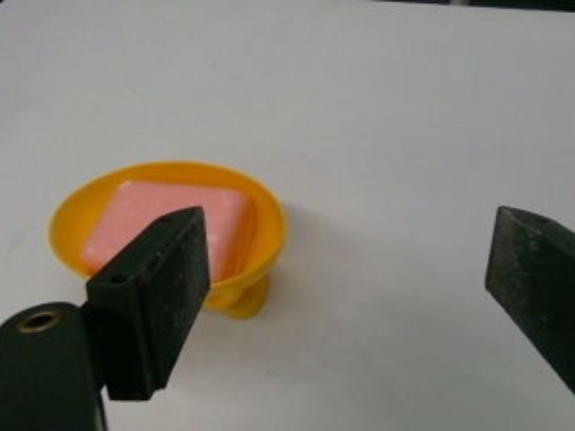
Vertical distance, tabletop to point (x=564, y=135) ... 0.00 meters
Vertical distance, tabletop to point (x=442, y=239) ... 0.00 meters
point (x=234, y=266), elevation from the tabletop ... 0.04 meters
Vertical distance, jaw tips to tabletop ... 0.11 meters
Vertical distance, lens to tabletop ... 0.20 meters
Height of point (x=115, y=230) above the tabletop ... 0.05 meters
